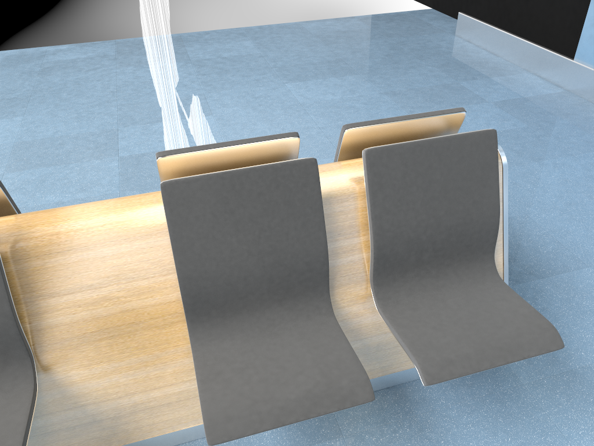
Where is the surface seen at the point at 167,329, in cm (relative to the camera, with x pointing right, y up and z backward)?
(-43, -35, -170)

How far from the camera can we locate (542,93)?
437 centimetres

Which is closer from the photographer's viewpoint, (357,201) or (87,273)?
(87,273)

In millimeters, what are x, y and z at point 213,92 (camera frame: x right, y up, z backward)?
(-743, 1160, -4562)

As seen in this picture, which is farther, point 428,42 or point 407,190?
point 428,42

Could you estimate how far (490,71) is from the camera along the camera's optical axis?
15.9 feet

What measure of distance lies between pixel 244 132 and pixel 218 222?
239 cm

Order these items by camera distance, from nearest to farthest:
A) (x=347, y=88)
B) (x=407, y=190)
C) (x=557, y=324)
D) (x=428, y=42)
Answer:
(x=407, y=190) < (x=557, y=324) < (x=347, y=88) < (x=428, y=42)

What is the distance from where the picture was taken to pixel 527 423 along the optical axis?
184cm

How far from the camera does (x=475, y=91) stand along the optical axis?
4440 mm

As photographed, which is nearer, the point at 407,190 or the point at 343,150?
the point at 407,190

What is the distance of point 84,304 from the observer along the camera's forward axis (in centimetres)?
161

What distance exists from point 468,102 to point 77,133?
10.3 feet

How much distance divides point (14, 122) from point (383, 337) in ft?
11.8

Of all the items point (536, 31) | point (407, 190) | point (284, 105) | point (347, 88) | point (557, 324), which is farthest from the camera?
point (536, 31)

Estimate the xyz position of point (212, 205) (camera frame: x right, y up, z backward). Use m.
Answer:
(-0.26, 0.05, -1.57)

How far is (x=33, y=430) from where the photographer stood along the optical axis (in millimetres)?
1659

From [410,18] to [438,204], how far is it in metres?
5.41

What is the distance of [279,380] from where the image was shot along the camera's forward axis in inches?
60.1

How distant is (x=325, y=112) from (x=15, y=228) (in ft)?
9.68

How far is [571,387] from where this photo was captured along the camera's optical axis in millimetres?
1963

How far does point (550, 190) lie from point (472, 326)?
1798mm

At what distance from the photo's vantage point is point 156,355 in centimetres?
171
